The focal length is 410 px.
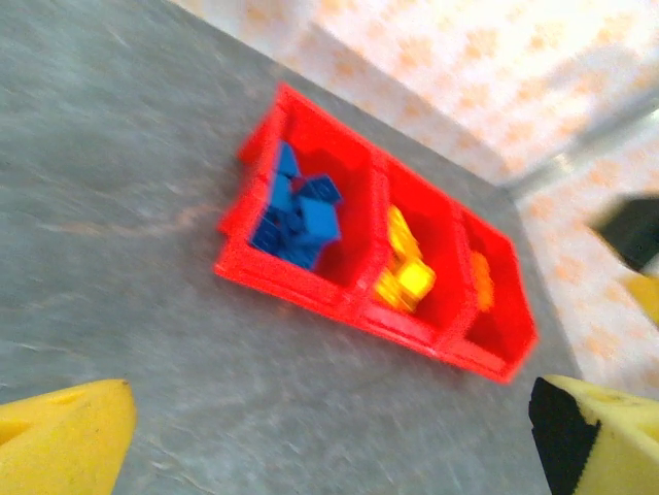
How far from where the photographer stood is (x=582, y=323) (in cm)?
71.5

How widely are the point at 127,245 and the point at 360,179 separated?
0.22 meters

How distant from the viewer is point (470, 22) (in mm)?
539

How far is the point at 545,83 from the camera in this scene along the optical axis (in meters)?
0.64

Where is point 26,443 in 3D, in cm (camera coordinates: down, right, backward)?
(3.2, -4.8, -6.5)

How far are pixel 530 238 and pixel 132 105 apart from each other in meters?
0.77

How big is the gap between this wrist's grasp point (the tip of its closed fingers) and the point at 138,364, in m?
0.21

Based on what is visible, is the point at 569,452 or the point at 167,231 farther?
the point at 167,231

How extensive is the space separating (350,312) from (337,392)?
0.228ft

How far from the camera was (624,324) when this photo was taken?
66.2cm

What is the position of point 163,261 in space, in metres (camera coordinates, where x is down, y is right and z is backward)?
(0.010, -0.121, -0.303)

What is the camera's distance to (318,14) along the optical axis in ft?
1.67

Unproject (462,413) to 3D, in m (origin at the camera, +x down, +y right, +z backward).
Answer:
(0.178, 0.150, -0.435)

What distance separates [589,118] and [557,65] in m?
0.16

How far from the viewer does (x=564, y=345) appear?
67.5 cm

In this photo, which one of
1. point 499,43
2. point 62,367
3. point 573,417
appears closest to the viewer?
point 573,417

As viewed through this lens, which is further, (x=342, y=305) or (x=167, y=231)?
(x=342, y=305)

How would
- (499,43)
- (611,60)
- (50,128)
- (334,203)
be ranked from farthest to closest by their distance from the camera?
(611,60) → (499,43) → (334,203) → (50,128)

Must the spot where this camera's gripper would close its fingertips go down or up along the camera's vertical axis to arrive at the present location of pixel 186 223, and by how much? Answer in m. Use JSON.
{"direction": "up", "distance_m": 0.055}

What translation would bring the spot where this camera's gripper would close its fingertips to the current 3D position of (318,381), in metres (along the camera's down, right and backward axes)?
(0.077, -0.006, -0.248)

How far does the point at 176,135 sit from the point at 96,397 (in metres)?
0.33

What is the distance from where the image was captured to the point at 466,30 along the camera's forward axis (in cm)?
54.9

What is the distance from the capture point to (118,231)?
293 millimetres

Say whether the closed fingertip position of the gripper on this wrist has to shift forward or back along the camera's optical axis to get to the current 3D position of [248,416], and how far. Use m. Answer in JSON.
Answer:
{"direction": "forward", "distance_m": 0.196}

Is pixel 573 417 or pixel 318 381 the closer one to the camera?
pixel 573 417

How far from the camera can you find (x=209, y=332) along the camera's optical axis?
0.30m

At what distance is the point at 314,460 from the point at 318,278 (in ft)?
0.45
